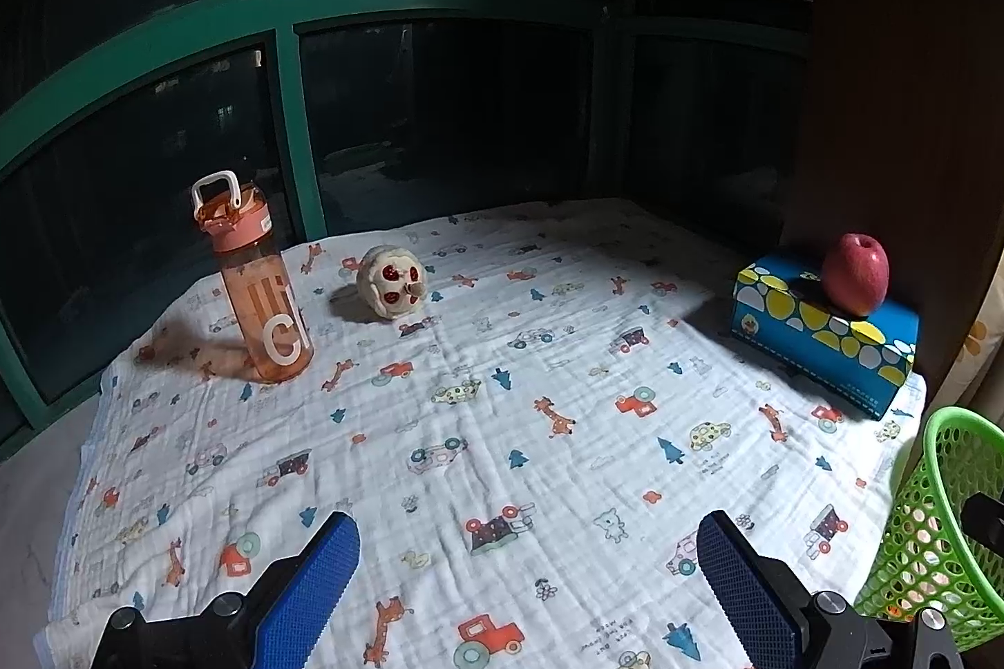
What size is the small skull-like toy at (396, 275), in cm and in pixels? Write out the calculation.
True size ≈ 7.7 cm
Opposite edges: (368, 304), (415, 257)
Size in pixels = sqrt((415 - 368)^2 + (304 - 257)^2) = 66 px
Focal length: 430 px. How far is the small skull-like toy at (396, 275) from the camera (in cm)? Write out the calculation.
Depth = focal length * true size / size in pixels = 430 * 7.7 / 66 = 50.2 cm
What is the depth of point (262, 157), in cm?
45.3
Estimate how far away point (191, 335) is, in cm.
48.8
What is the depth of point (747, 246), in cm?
66.9
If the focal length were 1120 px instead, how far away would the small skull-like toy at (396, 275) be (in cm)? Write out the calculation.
Depth = focal length * true size / size in pixels = 1120 * 7.7 / 66 = 130.7 cm
